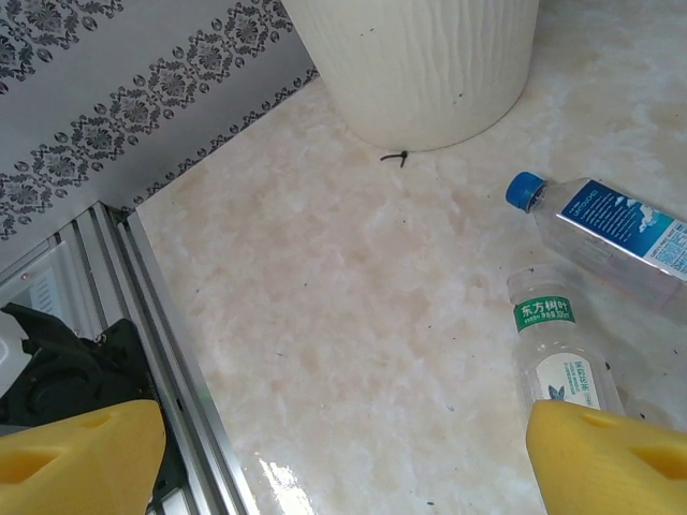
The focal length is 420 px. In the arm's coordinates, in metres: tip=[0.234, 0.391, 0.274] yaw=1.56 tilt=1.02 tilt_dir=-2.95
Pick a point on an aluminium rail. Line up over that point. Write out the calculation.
Aluminium rail: at (151, 322)
Going straight down, the gripper lands at: (456, 481)
Error right in the picture ≈ -0.318 m
Error up in the picture ≈ 0.169 m
Picture right, in the arm's axes = (cos(yaw), sin(yaw)) = (cos(1.56), sin(1.56)) = (0.011, 1.000)
Picture up, in the arm's axes = (-sin(yaw), cos(yaw)) = (-1.000, 0.011)
Move = error right · picture right + error up · picture up = -0.318 · (0.011, 1.000) + 0.169 · (-1.000, 0.011) = (-0.172, -0.316) m
Target = tip + move = (0.234, 0.391) + (-0.172, -0.316) = (0.062, 0.075) m
Distance to move = √((-0.172)² + (-0.316)²) = 0.360 m
Lined up before the move (within 0.02 m)? 0.360 ≥ 0.02, so no
